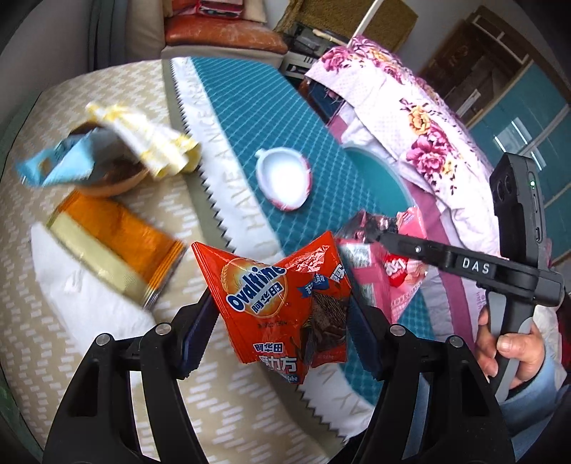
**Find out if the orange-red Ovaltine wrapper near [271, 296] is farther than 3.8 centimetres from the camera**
yes

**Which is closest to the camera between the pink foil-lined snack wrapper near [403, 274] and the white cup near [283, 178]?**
the pink foil-lined snack wrapper

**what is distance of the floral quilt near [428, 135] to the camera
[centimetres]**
43.3 centimetres

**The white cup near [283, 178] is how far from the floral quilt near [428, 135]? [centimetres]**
48.3 centimetres

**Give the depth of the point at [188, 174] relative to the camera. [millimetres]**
199 millimetres

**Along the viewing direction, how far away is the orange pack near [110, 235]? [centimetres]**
12.8 centimetres

